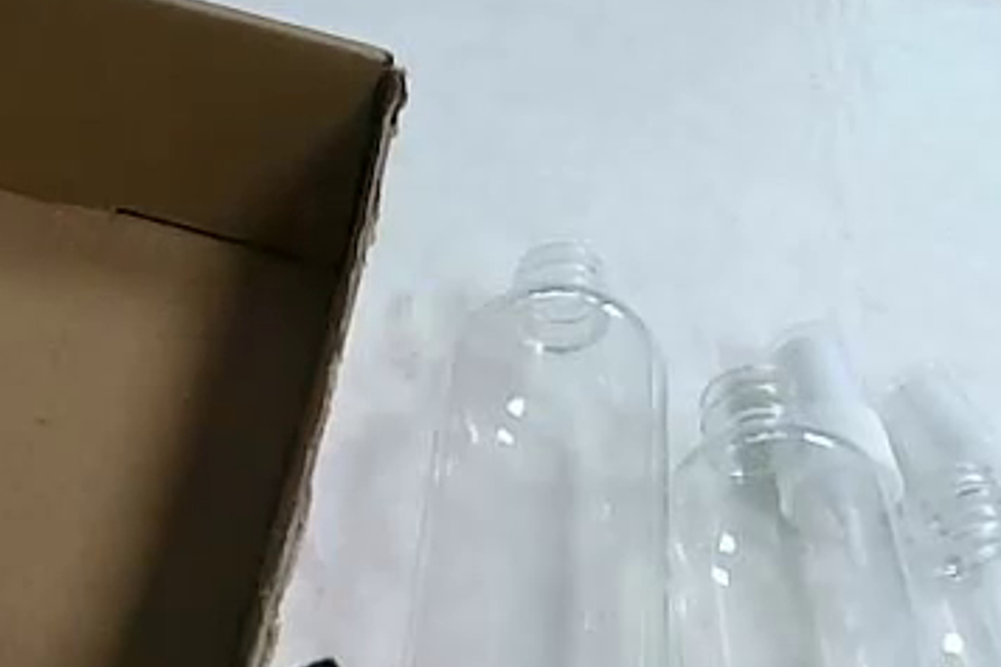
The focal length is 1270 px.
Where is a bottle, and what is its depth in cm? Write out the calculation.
Location: (541, 603)
Opposite edges: (425, 517), (664, 517)
Span in pixels = 664 - 425 = 239 px
True span: about 4.7 cm
Depth = focal length * true span / span in pixels = 1270 * 4.7 / 239 = 25.0 cm
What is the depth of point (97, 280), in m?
0.254
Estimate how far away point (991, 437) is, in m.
0.274
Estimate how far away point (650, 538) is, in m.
0.245
